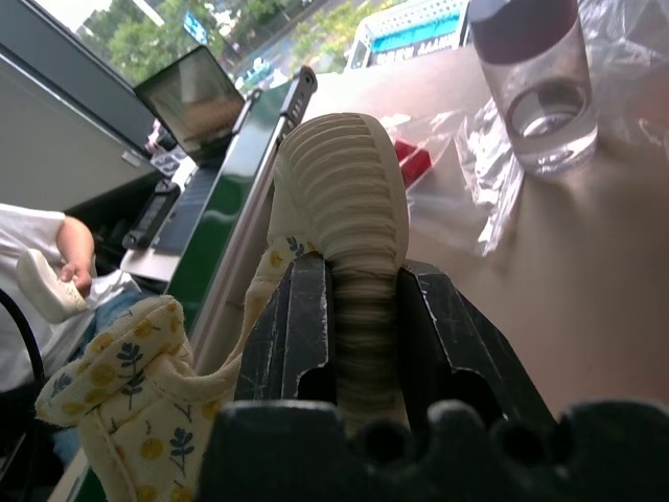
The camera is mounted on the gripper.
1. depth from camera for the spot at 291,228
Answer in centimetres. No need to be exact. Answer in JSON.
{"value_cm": 11}
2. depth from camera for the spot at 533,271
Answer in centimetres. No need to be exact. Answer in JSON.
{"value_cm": 26}
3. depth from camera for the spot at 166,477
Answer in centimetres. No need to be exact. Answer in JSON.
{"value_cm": 13}
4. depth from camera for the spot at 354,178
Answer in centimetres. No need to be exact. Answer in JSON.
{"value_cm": 9}
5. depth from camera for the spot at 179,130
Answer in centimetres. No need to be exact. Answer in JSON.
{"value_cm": 76}
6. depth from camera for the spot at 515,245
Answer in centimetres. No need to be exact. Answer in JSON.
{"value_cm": 27}
